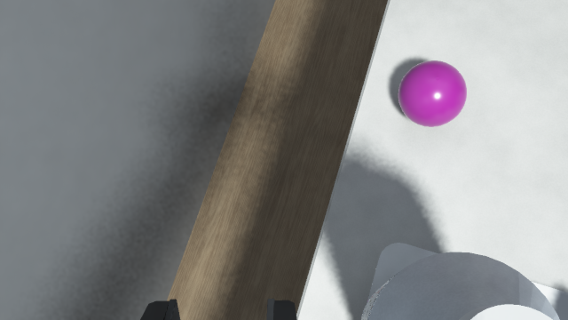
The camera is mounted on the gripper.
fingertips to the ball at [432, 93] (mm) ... 236
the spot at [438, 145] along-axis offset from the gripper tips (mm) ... 221
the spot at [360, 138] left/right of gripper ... right
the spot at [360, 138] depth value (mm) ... 331
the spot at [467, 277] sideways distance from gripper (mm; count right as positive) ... +72
